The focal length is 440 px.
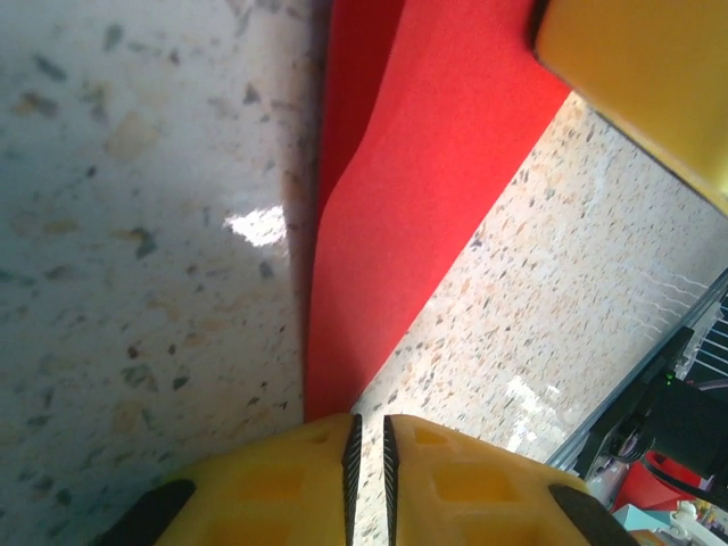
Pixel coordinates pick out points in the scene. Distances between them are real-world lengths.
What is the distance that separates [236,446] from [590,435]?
0.33 metres

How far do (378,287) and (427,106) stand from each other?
0.101ft

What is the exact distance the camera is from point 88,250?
0.148ft

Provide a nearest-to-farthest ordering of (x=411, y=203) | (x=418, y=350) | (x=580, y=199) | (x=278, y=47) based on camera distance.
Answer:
(x=278, y=47) < (x=411, y=203) < (x=418, y=350) < (x=580, y=199)

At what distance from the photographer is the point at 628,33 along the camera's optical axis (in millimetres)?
64

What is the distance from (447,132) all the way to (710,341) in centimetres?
71.8

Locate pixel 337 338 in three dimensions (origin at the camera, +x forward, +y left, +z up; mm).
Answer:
(77, 5, -11)

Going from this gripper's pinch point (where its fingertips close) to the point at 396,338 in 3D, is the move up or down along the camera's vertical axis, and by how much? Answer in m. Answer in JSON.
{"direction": "up", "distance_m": 0.021}

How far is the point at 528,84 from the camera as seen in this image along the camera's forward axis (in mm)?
82

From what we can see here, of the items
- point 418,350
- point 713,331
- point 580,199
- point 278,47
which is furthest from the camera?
point 713,331

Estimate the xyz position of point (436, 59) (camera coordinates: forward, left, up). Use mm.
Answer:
(64, -11, 31)

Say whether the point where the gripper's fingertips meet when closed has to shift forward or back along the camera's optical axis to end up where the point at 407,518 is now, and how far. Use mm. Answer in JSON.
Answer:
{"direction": "back", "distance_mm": 32}

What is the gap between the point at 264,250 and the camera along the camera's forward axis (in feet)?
0.20

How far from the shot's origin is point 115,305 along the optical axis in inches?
1.95

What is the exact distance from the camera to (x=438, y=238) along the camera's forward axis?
85mm

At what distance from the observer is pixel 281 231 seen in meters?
0.06

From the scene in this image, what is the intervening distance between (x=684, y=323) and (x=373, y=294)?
1.546 ft

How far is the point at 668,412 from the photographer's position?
1.153 feet

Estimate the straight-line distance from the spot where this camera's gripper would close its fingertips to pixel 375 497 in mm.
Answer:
37

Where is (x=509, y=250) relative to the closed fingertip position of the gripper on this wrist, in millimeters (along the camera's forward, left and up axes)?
(16, -34, 40)

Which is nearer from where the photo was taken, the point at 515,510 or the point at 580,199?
the point at 515,510

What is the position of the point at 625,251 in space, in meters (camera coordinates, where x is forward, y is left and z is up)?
(0.180, -0.107, 0.008)

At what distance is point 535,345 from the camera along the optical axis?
0.501 ft

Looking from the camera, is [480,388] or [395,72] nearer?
[395,72]

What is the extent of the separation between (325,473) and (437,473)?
1.7cm

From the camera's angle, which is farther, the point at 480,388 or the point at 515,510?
the point at 480,388
